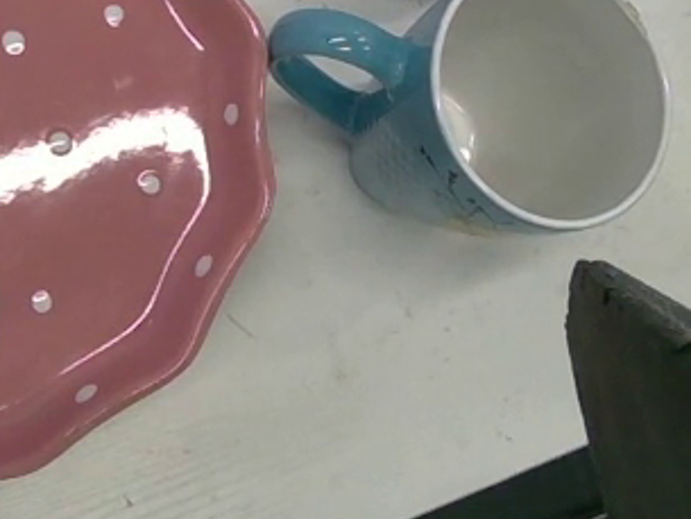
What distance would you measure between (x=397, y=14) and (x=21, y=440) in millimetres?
217

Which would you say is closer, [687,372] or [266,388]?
[687,372]

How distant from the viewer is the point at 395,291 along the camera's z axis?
37.9 centimetres

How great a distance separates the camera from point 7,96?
0.280 m

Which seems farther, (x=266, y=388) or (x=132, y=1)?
(x=266, y=388)

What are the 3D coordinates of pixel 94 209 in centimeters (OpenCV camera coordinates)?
(-7.4, -1.5, 28.6)

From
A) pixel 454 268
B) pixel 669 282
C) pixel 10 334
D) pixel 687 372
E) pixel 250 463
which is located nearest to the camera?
pixel 687 372

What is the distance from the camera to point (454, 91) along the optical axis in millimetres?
376

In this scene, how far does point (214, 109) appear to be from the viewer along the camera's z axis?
29.4 cm

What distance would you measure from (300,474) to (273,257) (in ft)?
0.258

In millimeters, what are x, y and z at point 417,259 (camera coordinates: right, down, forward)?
(28, -1, 383)

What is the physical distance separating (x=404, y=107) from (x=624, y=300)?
166 millimetres

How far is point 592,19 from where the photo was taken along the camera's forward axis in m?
0.306

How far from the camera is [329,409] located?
1.203 ft

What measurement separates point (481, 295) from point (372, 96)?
116mm

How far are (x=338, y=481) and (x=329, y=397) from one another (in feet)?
0.100

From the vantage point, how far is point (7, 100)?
28.0cm

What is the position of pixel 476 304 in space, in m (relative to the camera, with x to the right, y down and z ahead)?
(0.051, 0.017, 0.391)

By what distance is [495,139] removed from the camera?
1.211 feet

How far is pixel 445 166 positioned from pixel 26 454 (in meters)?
0.140

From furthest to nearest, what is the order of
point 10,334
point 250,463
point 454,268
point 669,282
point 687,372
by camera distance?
point 669,282
point 454,268
point 250,463
point 10,334
point 687,372

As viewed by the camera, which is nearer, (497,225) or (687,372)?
(687,372)

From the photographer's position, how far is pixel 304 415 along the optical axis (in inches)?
14.31
